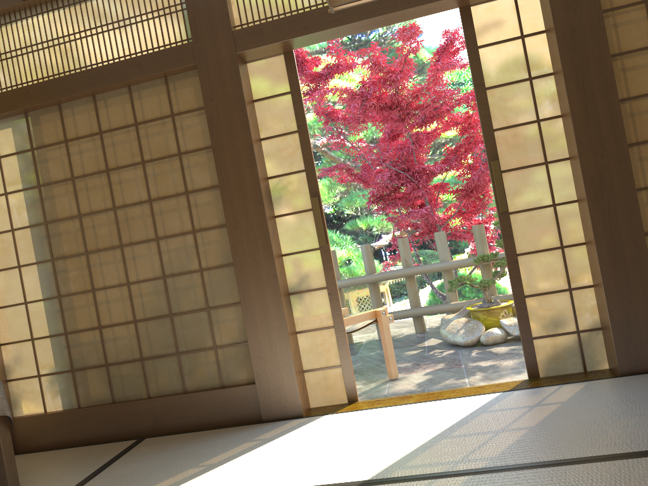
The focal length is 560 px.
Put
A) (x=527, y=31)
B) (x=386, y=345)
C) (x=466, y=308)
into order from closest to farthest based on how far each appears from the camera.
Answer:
(x=527, y=31), (x=386, y=345), (x=466, y=308)

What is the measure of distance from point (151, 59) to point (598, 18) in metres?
2.59

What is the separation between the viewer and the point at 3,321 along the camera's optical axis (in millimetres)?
3825

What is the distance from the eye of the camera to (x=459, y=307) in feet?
19.0

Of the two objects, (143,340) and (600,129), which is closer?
(600,129)

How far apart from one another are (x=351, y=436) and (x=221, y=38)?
2.41 metres

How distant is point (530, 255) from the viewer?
3.30m

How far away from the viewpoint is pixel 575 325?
3.27m

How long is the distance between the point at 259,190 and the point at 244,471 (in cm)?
157

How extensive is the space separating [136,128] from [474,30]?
2.18 m

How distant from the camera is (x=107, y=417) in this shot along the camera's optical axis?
3.65 meters

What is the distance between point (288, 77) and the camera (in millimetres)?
3521

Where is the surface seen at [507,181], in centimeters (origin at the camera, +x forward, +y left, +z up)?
(331, -108, 36)

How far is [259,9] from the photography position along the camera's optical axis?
136 inches

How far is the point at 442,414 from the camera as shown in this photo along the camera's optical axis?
2.95m

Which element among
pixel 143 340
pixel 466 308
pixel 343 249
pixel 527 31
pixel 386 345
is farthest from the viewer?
pixel 343 249

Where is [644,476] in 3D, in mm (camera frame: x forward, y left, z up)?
(1930, -1102, -802)

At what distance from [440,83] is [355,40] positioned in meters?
4.34

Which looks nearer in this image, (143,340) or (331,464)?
(331,464)

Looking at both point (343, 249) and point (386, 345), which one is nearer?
point (386, 345)

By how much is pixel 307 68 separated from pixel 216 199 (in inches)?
147

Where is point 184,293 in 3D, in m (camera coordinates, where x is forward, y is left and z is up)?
(3.58, 0.89, -0.32)

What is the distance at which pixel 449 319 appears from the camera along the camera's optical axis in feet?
18.2
